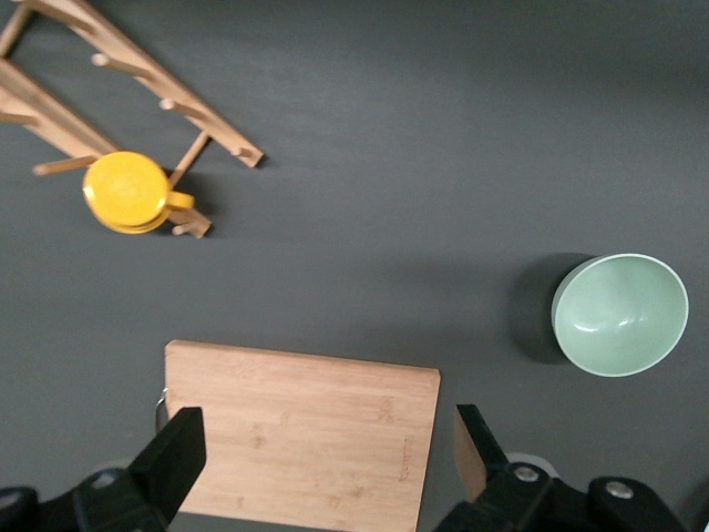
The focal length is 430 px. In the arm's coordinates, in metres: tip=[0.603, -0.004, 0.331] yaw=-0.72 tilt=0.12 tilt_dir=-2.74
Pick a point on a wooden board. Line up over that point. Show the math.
Wooden board: at (318, 440)
Spot straight below the gripper: (364, 266)
Gap right in the picture ≈ -0.061 m
Gap up in the picture ≈ -0.220 m
Picture right, in the arm's axes = (cos(yaw), sin(yaw)) = (cos(-0.72), sin(-0.72)) = (0.752, -0.659)
Picture up, in the arm's axes = (-sin(yaw), cos(yaw)) = (0.659, 0.752)
Move = gap right × picture right + gap up × picture up = -0.061 × (0.752, -0.659) + (-0.220) × (0.659, 0.752) = (-0.191, -0.125) m
Goal = tip + move = (0.603, -0.004) + (-0.191, -0.125) = (0.412, -0.129) m
Length of the move = √((-0.191)² + (-0.125)²) = 0.228 m
Lined up to begin with (within 0.02 m)? 0.228 ≥ 0.02, so no
